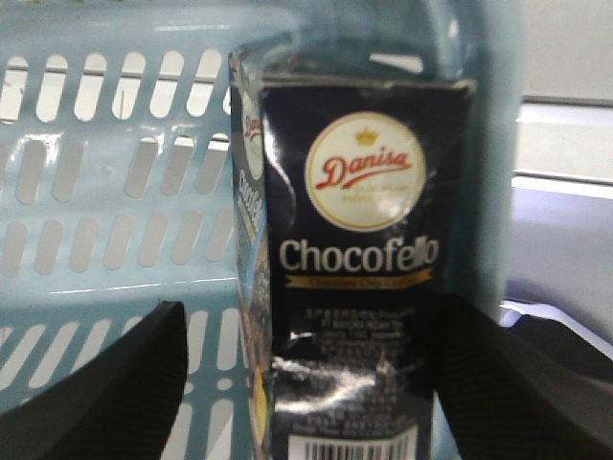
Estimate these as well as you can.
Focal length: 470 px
the light blue basket located at x=116, y=208 sideways correction = left: 10 cm
forward gap from the gripper tips along the gripper's pointing direction to the light blue basket located at x=116, y=208 = 14 cm
